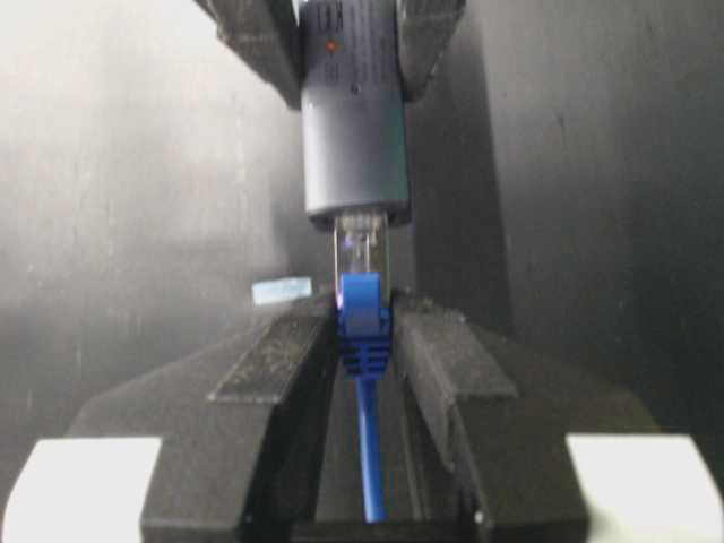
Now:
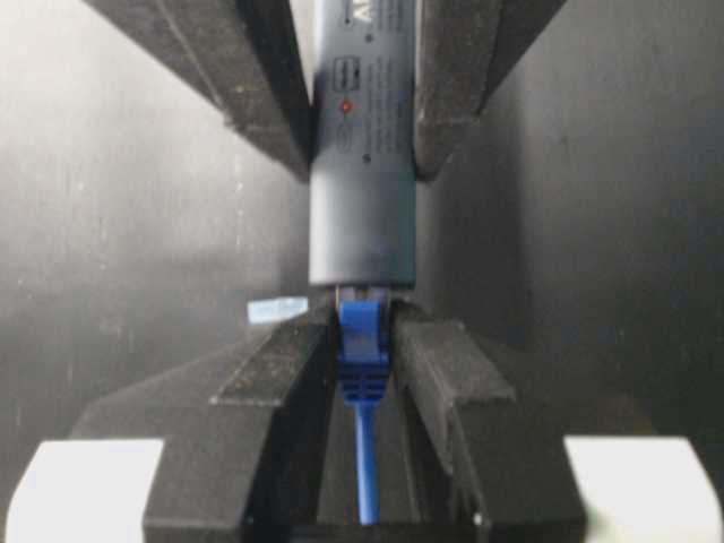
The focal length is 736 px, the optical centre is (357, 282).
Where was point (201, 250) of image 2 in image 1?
[206, 234]
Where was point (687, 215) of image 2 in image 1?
[685, 189]
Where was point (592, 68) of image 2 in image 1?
[588, 47]
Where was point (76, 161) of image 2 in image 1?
[83, 150]
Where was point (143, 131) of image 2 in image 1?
[148, 120]
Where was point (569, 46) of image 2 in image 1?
[566, 26]
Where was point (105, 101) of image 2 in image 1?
[111, 91]
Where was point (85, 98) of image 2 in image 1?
[91, 89]
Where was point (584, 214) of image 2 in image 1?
[583, 190]
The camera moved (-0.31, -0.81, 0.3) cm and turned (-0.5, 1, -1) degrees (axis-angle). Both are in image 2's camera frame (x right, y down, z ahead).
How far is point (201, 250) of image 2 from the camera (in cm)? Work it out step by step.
In image 1: (206, 234)
Lens distortion: small
With the camera's turn undone = (206, 234) rotated by (0.5, -1, 1) degrees = (193, 225)
Parallax in y = 225 - 250 = -25 px
Pixels from centre = 225 - 282 = -57 px
Depth = (focal length * move down - pixels from centre * move ahead) / parallax = (736 * (-0.81) - (-57) * 0.3) / (-25) = (-596.16 - (-17.1)) / (-25) = -579.06 / (-25) = 23.2 cm
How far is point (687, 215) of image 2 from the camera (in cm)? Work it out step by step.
In image 1: (685, 189)
Lens distortion: small
With the camera's turn undone = (685, 189) rotated by (0.5, -1, 1) degrees = (672, 189)
Parallax in y = 189 - 215 = -26 px
Pixels from centre = 189 - 282 = -93 px
Depth = (focal length * move down - pixels from centre * move ahead) / parallax = (736 * (-0.81) - (-93) * 0.3) / (-26) = (-596.16 - (-27.9)) / (-26) = -568.26 / (-26) = 21.9 cm
